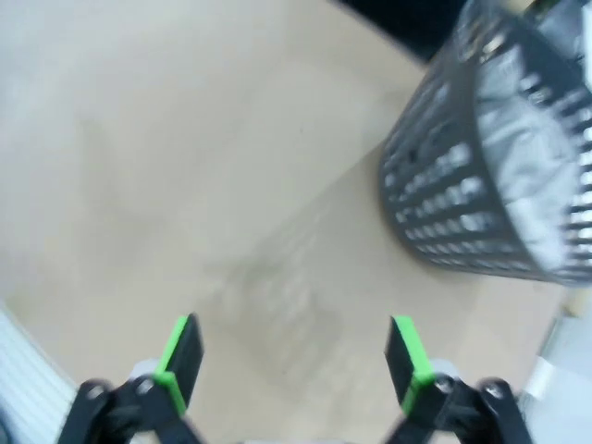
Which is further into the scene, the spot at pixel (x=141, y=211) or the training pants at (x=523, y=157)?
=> the spot at pixel (x=141, y=211)
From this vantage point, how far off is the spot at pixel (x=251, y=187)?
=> 0.337 m
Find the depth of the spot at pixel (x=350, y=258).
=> 0.344 m
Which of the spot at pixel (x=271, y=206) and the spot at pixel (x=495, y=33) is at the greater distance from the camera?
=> the spot at pixel (x=271, y=206)
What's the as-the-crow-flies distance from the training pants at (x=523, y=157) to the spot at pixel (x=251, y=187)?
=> 0.254 m
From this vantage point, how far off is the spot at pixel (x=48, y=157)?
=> 0.302 m
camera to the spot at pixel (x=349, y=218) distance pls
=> 0.350 m
